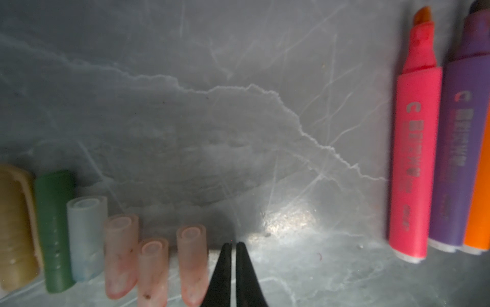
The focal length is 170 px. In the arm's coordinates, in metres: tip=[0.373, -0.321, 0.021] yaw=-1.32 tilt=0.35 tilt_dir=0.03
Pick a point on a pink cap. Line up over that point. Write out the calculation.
Pink cap: pixel (191, 234)
Where the gripper would land: (233, 254)
Gap right in the picture ≈ -0.023 m
Gap up in the picture ≈ 0.010 m
Picture right, in the arm's axes = (cos(yaw), sin(yaw)) = (cos(-1.32), sin(-1.32)) = (0.248, -0.969)
Picture up, in the arm's axes = (-sin(yaw), cos(yaw)) = (0.969, 0.248)
Move = gap right × picture right + gap up × picture up = -0.023 × (0.248, -0.969) + 0.010 × (0.969, 0.248) = (0.004, 0.025) m
New position = tip + move = (0.373, -0.321) + (0.004, 0.025) = (0.377, -0.296) m
Distance to move = √(0.004² + 0.025²) = 0.025 m
Lined up already (within 0.02 m)? 0.025 ≥ 0.02, so no
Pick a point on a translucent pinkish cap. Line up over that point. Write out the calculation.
Translucent pinkish cap: pixel (152, 247)
Where the gripper would land: (233, 254)
Gap right in the picture ≈ -0.043 m
Gap up in the picture ≈ 0.005 m
Picture right, in the arm's axes = (cos(yaw), sin(yaw)) = (cos(-1.32), sin(-1.32)) = (0.248, -0.969)
Picture up, in the arm's axes = (-sin(yaw), cos(yaw)) = (0.969, 0.248)
Move = gap right × picture right + gap up × picture up = -0.043 × (0.248, -0.969) + 0.005 × (0.969, 0.248) = (-0.006, 0.043) m
New position = tip + move = (0.373, -0.321) + (-0.006, 0.043) = (0.367, -0.278) m
Distance to move = √((-0.006)² + 0.043²) = 0.043 m
Lined up already (within 0.02 m)? 0.043 ≥ 0.02, so no
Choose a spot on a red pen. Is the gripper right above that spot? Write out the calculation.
Red pen: pixel (421, 77)
Where the gripper would land: (233, 254)
Gap right in the picture ≈ 0.091 m
Gap up in the picture ≈ 0.087 m
Picture right, in the arm's axes = (cos(yaw), sin(yaw)) = (cos(-1.32), sin(-1.32)) = (0.248, -0.969)
Picture up, in the arm's axes = (-sin(yaw), cos(yaw)) = (0.969, 0.248)
Move = gap right × picture right + gap up × picture up = 0.091 × (0.248, -0.969) + 0.087 × (0.969, 0.248) = (0.107, -0.067) m
New position = tip + move = (0.373, -0.321) + (0.107, -0.067) = (0.480, -0.388) m
Distance to move = √(0.107² + (-0.067)²) = 0.126 m
Lined up (within 0.02 m)? 0.126 ≥ 0.02, so no
